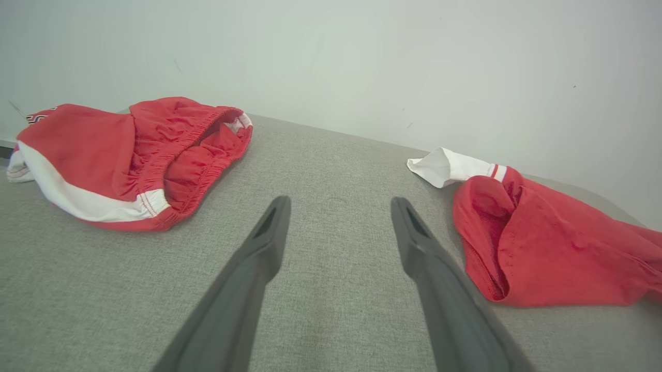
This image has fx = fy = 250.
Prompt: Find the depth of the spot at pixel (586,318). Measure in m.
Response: That's 0.231 m.

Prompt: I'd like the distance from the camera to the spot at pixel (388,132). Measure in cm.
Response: Roughly 67.9 cm.

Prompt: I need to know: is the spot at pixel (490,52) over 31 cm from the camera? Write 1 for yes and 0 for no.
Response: 1

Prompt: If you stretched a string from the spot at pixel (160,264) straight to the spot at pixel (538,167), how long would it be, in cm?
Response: It's about 94.7 cm.

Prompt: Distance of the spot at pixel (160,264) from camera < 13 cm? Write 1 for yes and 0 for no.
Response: 0

